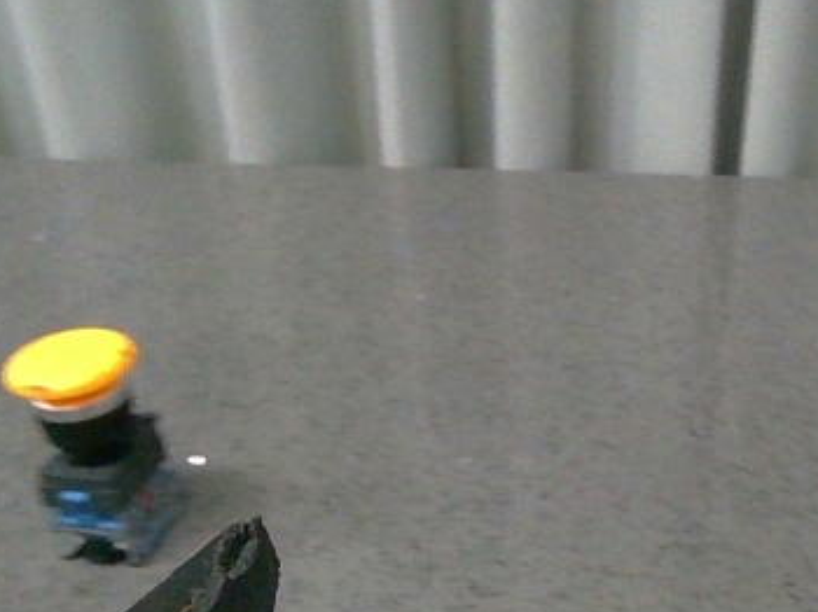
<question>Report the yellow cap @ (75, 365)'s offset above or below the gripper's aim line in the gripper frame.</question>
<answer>3.1 inches down</answer>
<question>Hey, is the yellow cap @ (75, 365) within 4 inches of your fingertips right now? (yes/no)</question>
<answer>No</answer>
